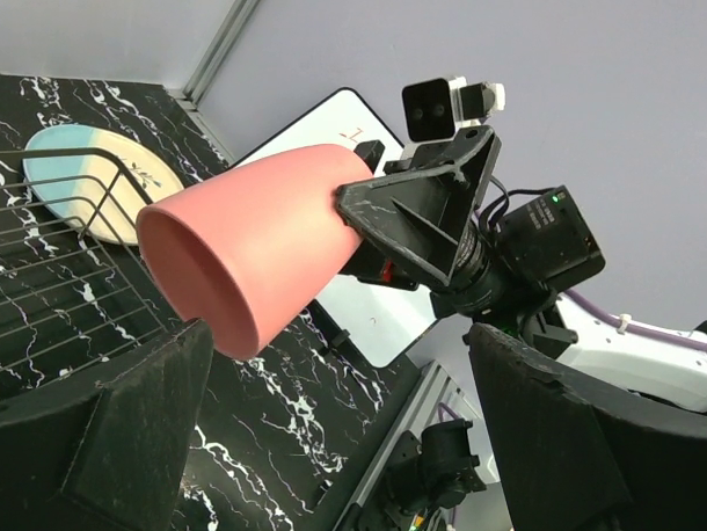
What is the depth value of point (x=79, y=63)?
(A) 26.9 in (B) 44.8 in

A

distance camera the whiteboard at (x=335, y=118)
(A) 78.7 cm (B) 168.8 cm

A

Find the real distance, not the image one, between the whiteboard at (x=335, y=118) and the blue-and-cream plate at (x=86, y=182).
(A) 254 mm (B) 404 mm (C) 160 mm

B

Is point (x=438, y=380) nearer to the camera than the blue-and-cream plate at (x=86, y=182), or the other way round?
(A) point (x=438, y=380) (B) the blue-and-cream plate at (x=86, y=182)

B

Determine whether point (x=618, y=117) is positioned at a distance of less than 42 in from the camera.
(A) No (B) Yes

B

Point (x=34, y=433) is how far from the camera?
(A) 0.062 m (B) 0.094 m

A

